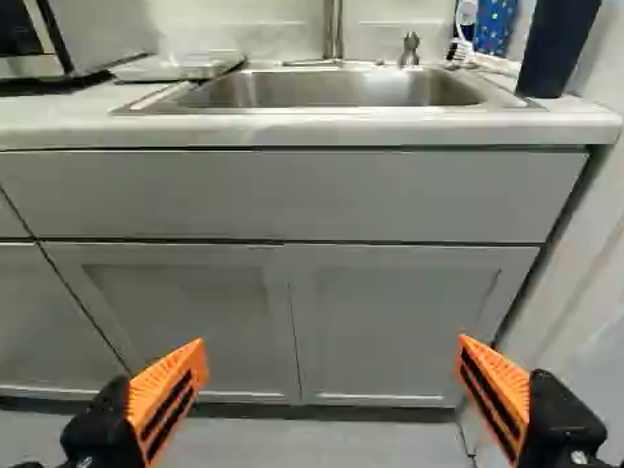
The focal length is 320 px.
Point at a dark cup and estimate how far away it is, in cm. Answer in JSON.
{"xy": [566, 30], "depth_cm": 44.3}
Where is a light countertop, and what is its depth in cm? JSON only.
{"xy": [11, 126], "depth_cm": 45.6}
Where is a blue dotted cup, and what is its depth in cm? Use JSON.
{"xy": [496, 22], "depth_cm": 69.6}
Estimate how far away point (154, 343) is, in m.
0.754
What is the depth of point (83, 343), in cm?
76.3
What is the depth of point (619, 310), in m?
0.443
